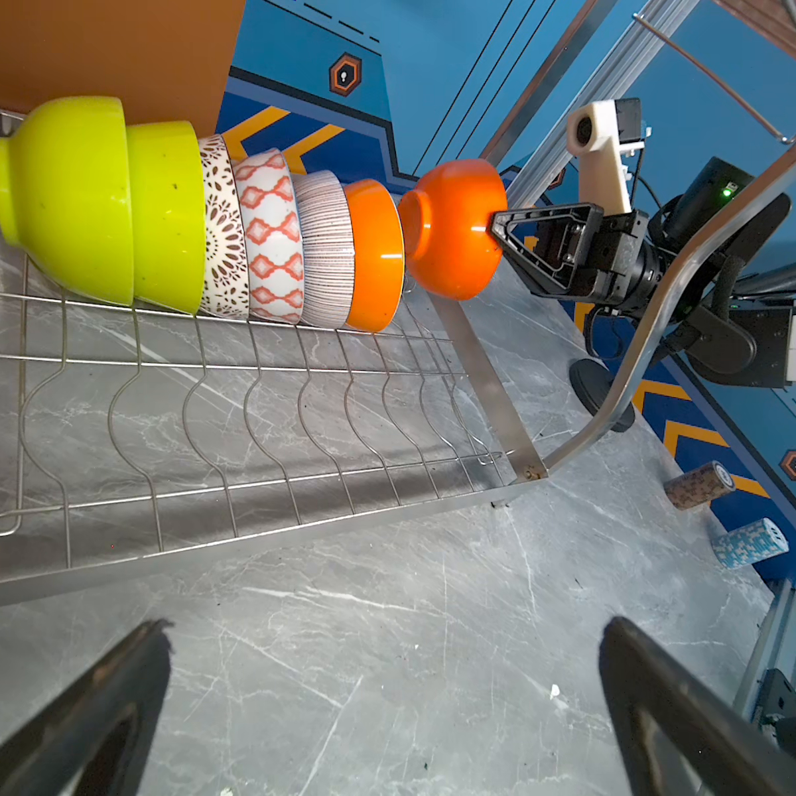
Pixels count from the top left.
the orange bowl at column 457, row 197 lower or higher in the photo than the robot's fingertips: higher
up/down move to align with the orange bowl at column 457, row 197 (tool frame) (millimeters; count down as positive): -57
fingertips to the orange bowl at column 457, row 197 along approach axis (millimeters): 312
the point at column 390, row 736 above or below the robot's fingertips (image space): below
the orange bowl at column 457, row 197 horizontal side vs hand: right
